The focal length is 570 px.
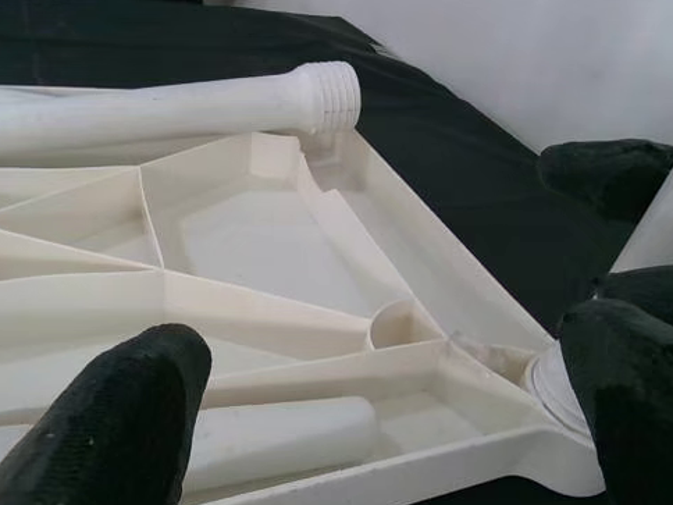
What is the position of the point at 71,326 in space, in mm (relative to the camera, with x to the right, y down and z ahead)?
(-113, 32, 239)

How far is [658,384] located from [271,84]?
0.339m

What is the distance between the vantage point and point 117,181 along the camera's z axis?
0.329 meters

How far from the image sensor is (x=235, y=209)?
0.362 m

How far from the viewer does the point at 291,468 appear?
196 mm

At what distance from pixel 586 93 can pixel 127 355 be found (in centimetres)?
57.0

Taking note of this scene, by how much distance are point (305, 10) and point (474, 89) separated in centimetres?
42.4

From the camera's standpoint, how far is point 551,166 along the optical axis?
0.229 meters

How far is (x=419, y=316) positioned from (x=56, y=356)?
0.155 m

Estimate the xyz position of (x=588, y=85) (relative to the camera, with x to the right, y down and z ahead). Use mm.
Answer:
(244, -161, 547)

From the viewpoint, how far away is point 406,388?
241 millimetres

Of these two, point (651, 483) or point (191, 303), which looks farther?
point (191, 303)

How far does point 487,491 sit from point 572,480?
3.4 centimetres

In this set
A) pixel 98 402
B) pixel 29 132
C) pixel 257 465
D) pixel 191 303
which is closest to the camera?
pixel 98 402

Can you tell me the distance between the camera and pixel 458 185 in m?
0.466

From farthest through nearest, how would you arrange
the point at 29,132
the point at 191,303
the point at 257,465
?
the point at 29,132 → the point at 191,303 → the point at 257,465

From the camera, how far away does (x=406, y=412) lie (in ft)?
0.772

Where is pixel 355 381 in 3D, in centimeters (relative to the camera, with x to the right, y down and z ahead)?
(0.7, 5.3, 22.6)

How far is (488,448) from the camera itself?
0.671 feet

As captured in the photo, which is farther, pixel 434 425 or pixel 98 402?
pixel 434 425

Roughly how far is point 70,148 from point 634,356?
33.9cm

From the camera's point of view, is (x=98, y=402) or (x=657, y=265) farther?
(x=657, y=265)

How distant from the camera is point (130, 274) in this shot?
0.819ft
